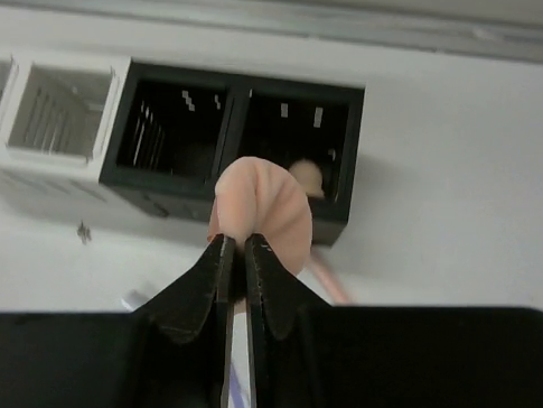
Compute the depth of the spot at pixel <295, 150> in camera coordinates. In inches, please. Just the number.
17.0

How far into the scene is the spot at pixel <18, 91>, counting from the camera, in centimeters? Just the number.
34.1

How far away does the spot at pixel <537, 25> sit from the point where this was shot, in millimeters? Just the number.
491

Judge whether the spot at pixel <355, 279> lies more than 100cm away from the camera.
no

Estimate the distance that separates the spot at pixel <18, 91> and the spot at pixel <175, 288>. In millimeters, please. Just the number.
330

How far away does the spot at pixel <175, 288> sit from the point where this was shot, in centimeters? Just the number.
9.3

